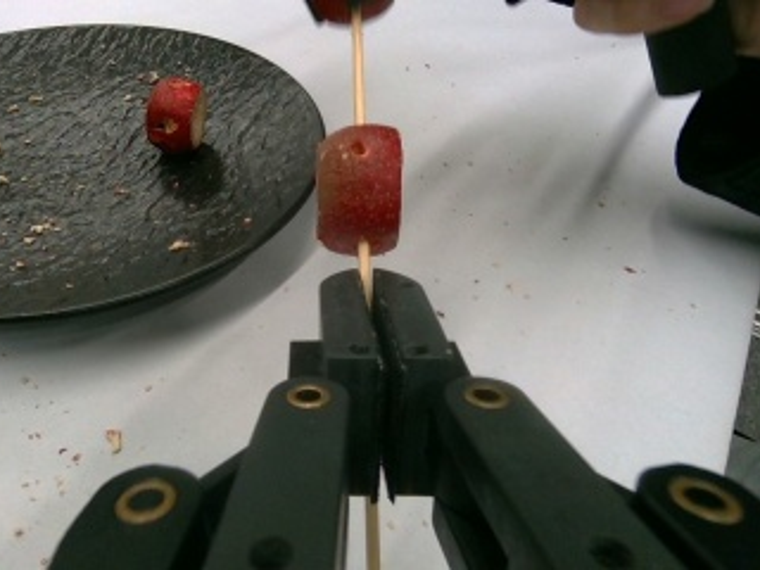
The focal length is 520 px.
> When the black textured plate at (67,224) is moved to the red fruit chunk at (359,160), does it go right or left in the photo?
(A) left
(B) right
B
> Tell me whether the red fruit chunk has to head closer to the camera or farther from the camera to reach the black textured plate at (67,224).
(A) farther
(B) closer
A
> With the gripper fingers opening to 0.029 m, is the red fruit chunk too wide to fit between them?
(A) Yes
(B) No
B
